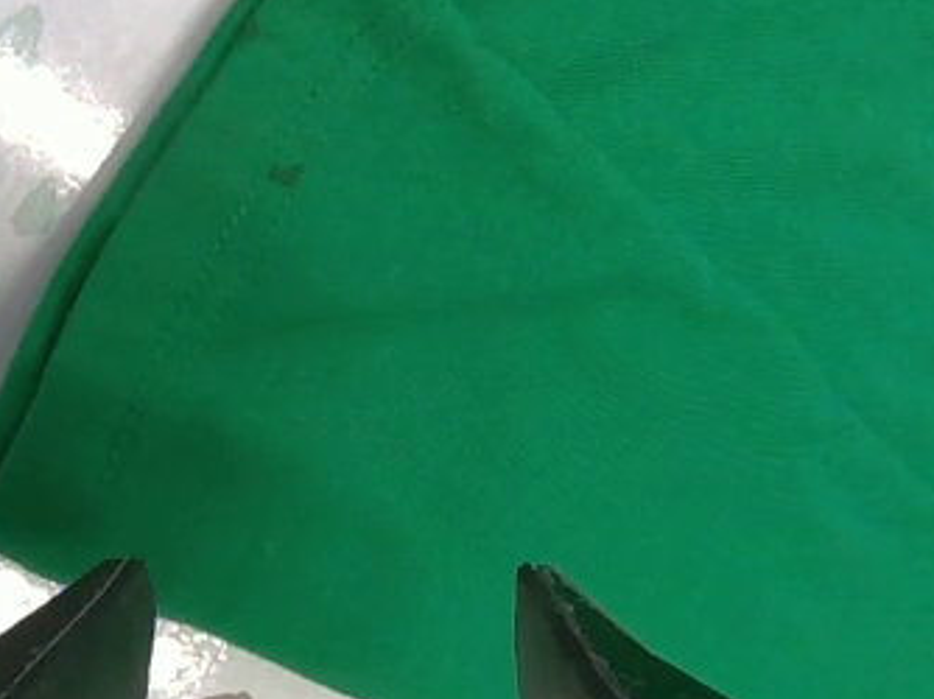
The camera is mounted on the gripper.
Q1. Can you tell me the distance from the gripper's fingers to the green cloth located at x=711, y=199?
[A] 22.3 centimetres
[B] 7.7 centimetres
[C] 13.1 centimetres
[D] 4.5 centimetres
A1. [C] 13.1 centimetres

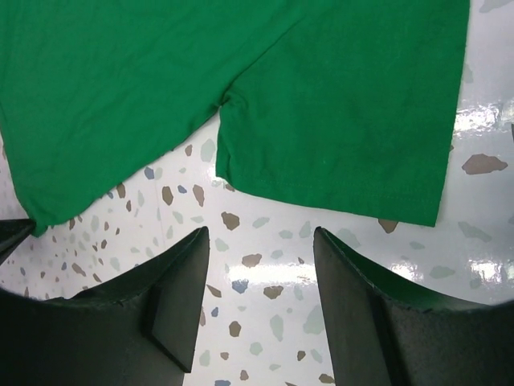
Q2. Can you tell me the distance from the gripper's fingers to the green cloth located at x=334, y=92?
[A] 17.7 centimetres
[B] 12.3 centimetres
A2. [B] 12.3 centimetres

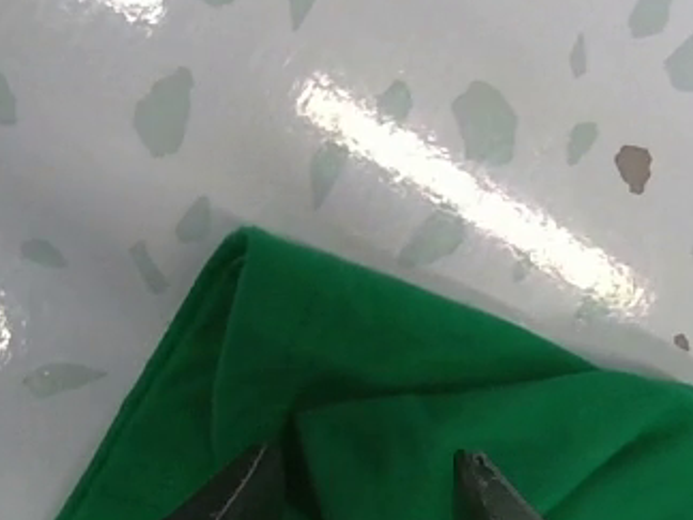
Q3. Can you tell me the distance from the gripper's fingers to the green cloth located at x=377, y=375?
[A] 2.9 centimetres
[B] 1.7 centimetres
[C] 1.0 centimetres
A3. [A] 2.9 centimetres

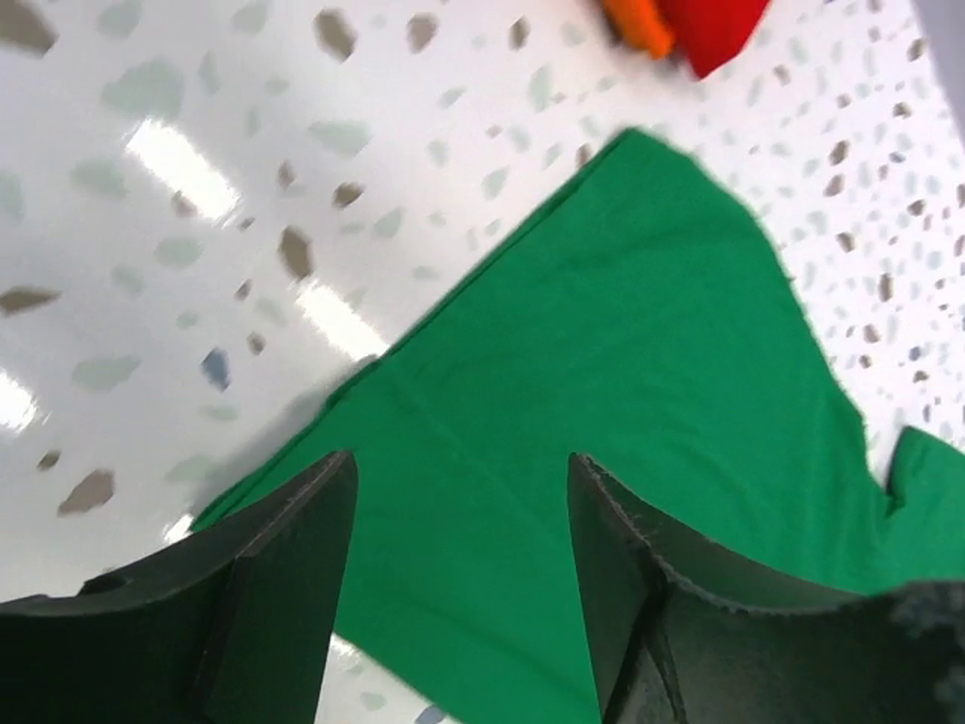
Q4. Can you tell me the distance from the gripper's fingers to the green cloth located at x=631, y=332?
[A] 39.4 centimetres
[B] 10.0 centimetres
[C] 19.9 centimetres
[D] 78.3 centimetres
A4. [C] 19.9 centimetres

